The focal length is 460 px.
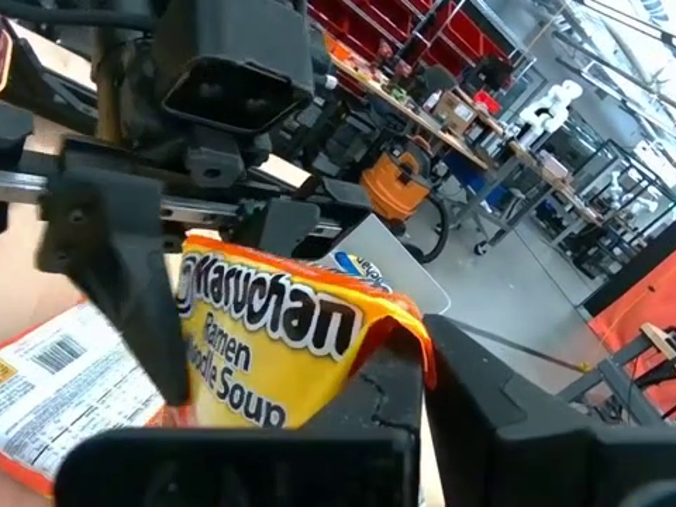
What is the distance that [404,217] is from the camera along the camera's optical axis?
3192mm

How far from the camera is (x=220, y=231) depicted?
21.9 cm

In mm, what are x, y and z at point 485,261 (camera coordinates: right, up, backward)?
(1357, -72, -4087)

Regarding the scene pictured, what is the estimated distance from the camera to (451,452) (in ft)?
0.25

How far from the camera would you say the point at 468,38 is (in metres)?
4.36

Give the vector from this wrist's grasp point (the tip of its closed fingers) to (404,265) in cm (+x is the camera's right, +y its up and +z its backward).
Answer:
(7.6, 0.2, -52.8)

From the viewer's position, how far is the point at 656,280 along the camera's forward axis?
149.31 inches

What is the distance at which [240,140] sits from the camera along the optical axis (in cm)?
19.9

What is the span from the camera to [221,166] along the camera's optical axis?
187 millimetres

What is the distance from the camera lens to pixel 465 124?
361.0 cm

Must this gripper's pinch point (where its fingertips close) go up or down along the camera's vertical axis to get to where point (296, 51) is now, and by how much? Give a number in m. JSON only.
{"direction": "up", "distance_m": 0.095}

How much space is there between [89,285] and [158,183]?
50mm

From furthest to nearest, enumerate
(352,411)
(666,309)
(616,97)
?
(616,97) > (666,309) > (352,411)

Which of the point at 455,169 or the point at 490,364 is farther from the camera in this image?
the point at 455,169

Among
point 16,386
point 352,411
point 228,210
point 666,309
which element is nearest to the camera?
point 352,411

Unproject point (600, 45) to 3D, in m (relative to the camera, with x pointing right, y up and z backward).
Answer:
(2.828, 2.237, -4.665)

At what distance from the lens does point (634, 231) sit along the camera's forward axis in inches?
183.54

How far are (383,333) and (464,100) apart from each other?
3.85 metres

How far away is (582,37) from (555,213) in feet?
6.33

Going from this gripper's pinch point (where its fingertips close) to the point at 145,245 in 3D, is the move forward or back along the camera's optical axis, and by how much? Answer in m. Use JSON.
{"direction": "forward", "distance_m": 0.055}

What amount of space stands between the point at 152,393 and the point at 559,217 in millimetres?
5643

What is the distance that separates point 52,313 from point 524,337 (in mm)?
3484

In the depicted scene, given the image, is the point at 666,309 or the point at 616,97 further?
the point at 616,97

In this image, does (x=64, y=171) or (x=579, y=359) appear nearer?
(x=64, y=171)

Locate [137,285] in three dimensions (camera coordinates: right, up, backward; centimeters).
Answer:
(-6.6, -1.1, -15.6)

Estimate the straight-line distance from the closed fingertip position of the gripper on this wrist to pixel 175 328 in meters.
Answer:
0.09

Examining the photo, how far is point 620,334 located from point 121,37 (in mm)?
4660
